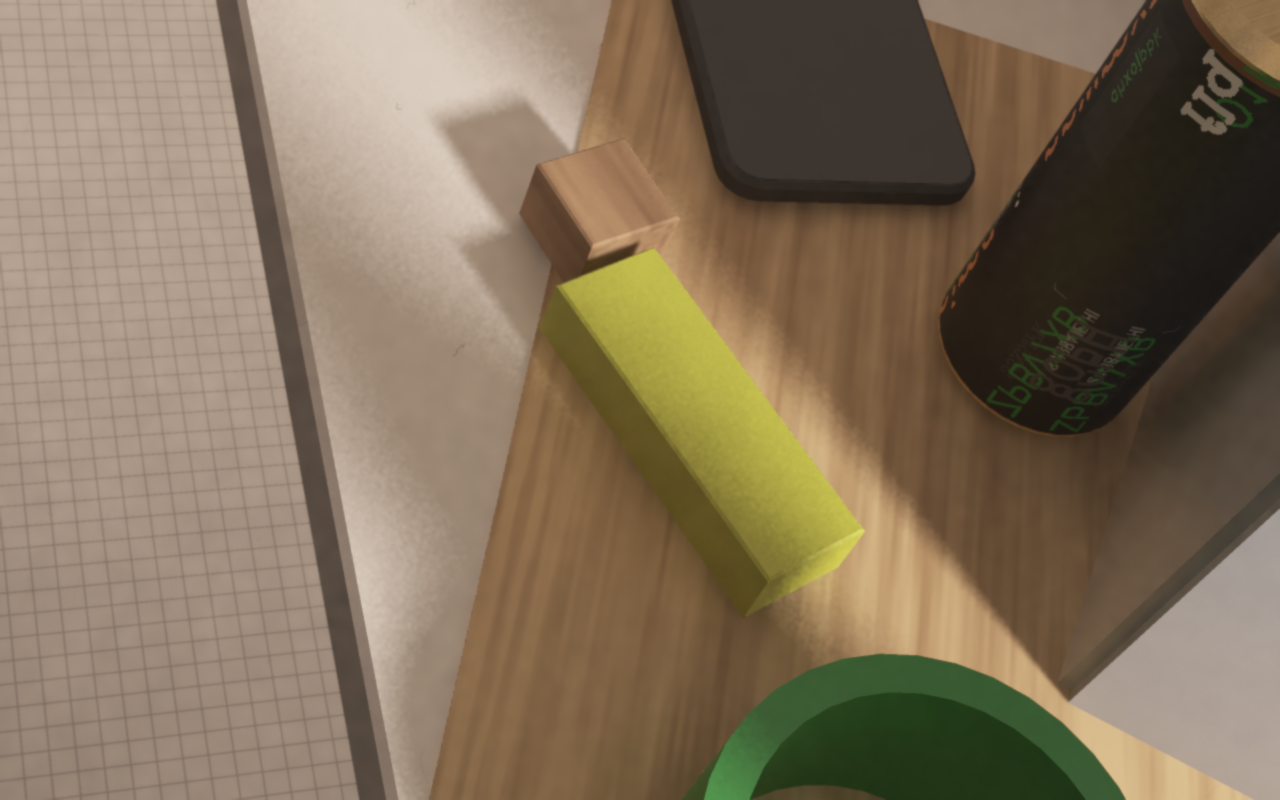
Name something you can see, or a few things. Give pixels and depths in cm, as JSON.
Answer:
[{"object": "block", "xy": [699, 430], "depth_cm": 43.2}]

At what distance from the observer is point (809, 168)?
499 millimetres

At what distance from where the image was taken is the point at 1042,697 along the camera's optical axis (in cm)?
44.1

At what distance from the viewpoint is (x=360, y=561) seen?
414 mm

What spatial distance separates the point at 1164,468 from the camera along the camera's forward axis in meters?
0.45

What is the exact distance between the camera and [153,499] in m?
1.11

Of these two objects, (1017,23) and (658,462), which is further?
(1017,23)

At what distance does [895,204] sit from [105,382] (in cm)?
74.3

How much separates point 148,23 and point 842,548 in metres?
0.99

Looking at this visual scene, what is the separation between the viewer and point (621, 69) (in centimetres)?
51.2

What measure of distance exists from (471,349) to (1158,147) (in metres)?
0.16

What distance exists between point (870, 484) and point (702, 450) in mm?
52

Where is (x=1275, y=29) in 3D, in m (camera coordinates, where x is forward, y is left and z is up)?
(0.377, -0.124, 0.072)

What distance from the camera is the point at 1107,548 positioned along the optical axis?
46.1 centimetres

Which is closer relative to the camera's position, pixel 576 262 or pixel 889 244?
pixel 576 262

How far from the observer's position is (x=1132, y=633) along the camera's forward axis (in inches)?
16.54

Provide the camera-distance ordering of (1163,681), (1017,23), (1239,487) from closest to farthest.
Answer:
(1239,487) < (1163,681) < (1017,23)

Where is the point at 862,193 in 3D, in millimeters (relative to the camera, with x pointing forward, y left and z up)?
(503, -58, 54)
